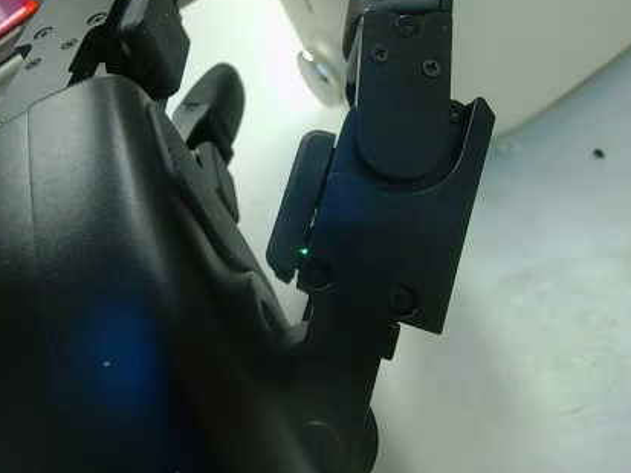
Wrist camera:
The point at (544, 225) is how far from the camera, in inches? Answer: 5 in
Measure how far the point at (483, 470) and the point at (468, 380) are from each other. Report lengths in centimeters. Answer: 2 cm
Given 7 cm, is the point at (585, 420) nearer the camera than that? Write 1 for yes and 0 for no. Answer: 0
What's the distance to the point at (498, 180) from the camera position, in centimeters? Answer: 16 cm
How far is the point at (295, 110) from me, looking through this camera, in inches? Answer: 10 in
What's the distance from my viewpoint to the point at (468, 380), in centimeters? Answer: 12 cm
